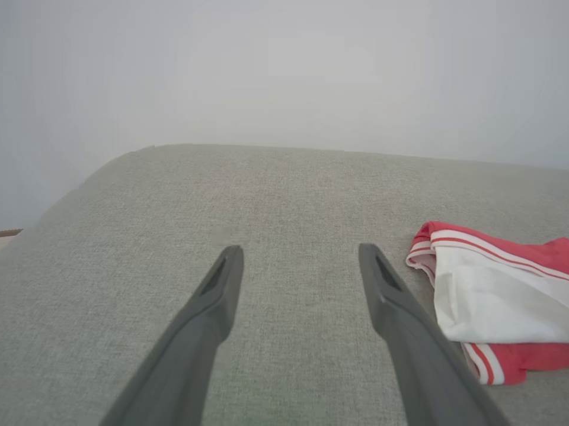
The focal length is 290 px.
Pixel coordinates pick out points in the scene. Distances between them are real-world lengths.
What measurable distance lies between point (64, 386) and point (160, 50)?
573 mm

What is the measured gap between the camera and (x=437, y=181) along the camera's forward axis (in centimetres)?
33.2

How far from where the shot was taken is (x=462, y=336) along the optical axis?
17.3 cm

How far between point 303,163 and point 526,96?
525mm

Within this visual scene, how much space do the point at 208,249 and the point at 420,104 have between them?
0.533 m

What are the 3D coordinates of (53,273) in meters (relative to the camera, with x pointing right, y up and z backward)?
(-0.196, -0.052, -0.255)

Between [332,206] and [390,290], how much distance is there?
232mm

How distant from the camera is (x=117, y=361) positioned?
7.59 inches

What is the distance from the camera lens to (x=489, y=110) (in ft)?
1.857

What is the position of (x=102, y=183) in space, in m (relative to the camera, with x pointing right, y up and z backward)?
(-0.233, 0.038, -0.382)

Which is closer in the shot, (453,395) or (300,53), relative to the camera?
(453,395)

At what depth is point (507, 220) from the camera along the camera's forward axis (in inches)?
10.64

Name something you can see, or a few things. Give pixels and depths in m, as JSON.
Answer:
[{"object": "garment", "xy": [520, 295], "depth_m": 0.177}]

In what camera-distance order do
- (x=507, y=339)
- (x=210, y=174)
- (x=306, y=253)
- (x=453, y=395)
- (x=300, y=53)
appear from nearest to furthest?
(x=453, y=395) → (x=507, y=339) → (x=306, y=253) → (x=210, y=174) → (x=300, y=53)

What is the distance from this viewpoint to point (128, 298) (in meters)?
0.229

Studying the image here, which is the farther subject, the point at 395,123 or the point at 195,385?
the point at 395,123

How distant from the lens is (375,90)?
567mm

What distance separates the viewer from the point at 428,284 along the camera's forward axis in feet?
0.738
